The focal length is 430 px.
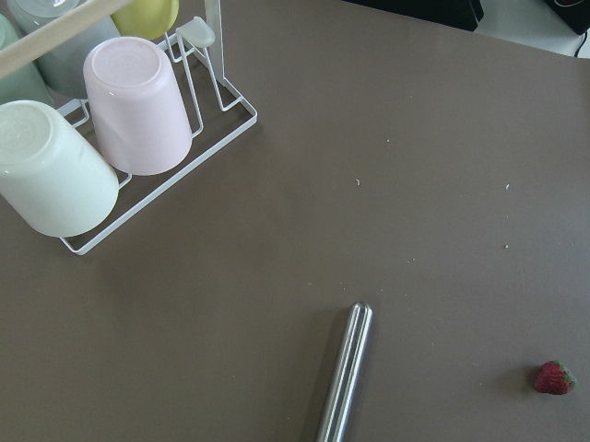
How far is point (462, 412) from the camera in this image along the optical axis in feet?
1.364

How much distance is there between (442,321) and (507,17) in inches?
21.30

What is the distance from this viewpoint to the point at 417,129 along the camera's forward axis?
1.622ft

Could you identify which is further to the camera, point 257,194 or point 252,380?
point 257,194

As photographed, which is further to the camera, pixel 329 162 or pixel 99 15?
pixel 329 162

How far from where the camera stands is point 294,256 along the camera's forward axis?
0.434 metres

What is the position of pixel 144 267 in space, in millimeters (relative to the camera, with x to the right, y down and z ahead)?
(-145, 42, 411)

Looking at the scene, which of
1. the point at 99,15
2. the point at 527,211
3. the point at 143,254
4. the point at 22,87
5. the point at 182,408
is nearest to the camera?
the point at 99,15

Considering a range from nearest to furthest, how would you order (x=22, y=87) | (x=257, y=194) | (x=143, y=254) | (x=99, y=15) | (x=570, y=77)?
(x=99, y=15)
(x=22, y=87)
(x=143, y=254)
(x=257, y=194)
(x=570, y=77)

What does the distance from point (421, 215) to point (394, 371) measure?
166mm

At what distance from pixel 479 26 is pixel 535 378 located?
53.5 cm

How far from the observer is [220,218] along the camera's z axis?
0.434m

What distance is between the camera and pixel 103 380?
14.93 inches

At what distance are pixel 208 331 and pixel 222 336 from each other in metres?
0.014

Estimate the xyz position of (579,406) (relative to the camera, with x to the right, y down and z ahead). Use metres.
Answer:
(0.289, 0.187, 0.433)

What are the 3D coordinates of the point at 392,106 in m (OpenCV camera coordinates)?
(0.112, -0.136, 0.498)

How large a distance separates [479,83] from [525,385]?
348 millimetres

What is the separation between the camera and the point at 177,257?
418mm

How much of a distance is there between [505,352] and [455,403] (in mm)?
76

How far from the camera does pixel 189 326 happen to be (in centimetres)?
40.2

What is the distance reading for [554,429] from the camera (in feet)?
1.390

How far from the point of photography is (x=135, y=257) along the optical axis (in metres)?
0.412

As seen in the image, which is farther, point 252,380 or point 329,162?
point 329,162
